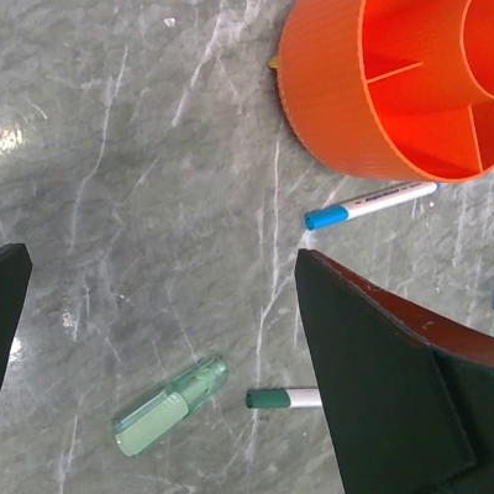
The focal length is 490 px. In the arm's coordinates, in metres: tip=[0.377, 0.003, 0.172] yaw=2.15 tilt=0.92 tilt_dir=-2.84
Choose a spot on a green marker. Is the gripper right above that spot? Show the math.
Green marker: at (259, 398)
Where the gripper would land: (86, 227)
Gap right in the picture ≈ 0.122 m
Gap up in the picture ≈ -0.123 m
Picture right, in the arm's axes = (cos(yaw), sin(yaw)) = (cos(2.15), sin(2.15)) = (-0.547, 0.837)
Picture up, in the arm's axes = (-sin(yaw), cos(yaw)) = (-0.837, -0.547)
Move = gap right × picture right + gap up × picture up = 0.122 × (-0.547, 0.837) + (-0.123) × (-0.837, -0.547) = (0.036, 0.169) m
New position = tip + move = (0.377, 0.003) + (0.036, 0.169) = (0.413, 0.172) m
Distance to move = √(0.036² + 0.169²) = 0.173 m
Lined up (within 0.02 m)? 0.173 ≥ 0.02, so no
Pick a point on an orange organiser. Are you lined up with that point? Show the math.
Orange organiser: at (408, 80)
Where the gripper would land: (86, 227)
Gap right in the picture ≈ 0.169 m
Gap up in the picture ≈ 0.087 m
Picture right, in the arm's axes = (cos(yaw), sin(yaw)) = (cos(2.15), sin(2.15)) = (-0.547, 0.837)
Picture up, in the arm's axes = (-sin(yaw), cos(yaw)) = (-0.837, -0.547)
Move = gap right × picture right + gap up × picture up = 0.169 × (-0.547, 0.837) + 0.087 × (-0.837, -0.547) = (-0.165, 0.094) m
New position = tip + move = (0.377, 0.003) + (-0.165, 0.094) = (0.212, 0.097) m
Distance to move = √((-0.165)² + 0.094²) = 0.190 m
Lined up (within 0.02 m)? 0.190 ≥ 0.02, so no
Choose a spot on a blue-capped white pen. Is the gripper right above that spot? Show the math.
Blue-capped white pen: at (405, 192)
Where the gripper would land: (86, 227)
Gap right in the picture ≈ 0.246 m
Gap up in the picture ≈ 0.024 m
Picture right, in the arm's axes = (cos(yaw), sin(yaw)) = (cos(2.15), sin(2.15)) = (-0.547, 0.837)
Picture up, in the arm's axes = (-sin(yaw), cos(yaw)) = (-0.837, -0.547)
Move = gap right × picture right + gap up × picture up = 0.246 × (-0.547, 0.837) + 0.024 × (-0.837, -0.547) = (-0.155, 0.193) m
New position = tip + move = (0.377, 0.003) + (-0.155, 0.193) = (0.222, 0.196) m
Distance to move = √((-0.155)² + 0.193²) = 0.248 m
Lined up (within 0.02 m)? 0.248 ≥ 0.02, so no
